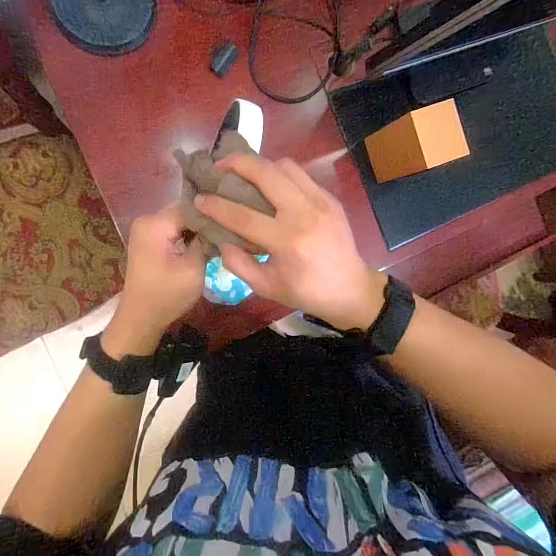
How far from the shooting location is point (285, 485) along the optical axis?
0.27 m

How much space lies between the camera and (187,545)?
215 mm

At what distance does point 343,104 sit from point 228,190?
1.561 feet

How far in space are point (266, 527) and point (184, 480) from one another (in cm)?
7.3

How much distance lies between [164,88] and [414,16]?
1.539 feet

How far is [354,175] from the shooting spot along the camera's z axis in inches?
25.55

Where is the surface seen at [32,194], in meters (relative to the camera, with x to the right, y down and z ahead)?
(-0.566, -0.197, 0.743)

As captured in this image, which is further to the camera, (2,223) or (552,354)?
(552,354)

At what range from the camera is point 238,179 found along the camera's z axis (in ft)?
0.81

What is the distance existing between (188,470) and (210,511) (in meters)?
0.05

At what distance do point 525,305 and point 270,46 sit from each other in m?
1.49

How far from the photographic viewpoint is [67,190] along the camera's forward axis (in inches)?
29.73

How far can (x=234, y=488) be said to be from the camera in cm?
25.6

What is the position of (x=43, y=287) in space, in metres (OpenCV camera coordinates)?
(-0.542, 0.016, 0.768)

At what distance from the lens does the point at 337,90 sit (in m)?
0.61

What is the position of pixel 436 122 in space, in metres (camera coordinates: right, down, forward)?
(0.233, -0.237, 0.514)

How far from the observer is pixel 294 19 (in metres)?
0.58

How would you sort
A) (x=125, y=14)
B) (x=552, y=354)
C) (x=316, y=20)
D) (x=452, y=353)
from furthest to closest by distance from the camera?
1. (x=552, y=354)
2. (x=316, y=20)
3. (x=125, y=14)
4. (x=452, y=353)

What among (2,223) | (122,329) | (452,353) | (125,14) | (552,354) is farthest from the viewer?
(552,354)

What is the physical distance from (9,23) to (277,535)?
68.9cm

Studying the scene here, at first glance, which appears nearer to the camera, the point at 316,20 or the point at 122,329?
the point at 122,329

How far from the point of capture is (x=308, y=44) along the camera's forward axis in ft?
1.93

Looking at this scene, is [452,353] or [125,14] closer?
[452,353]
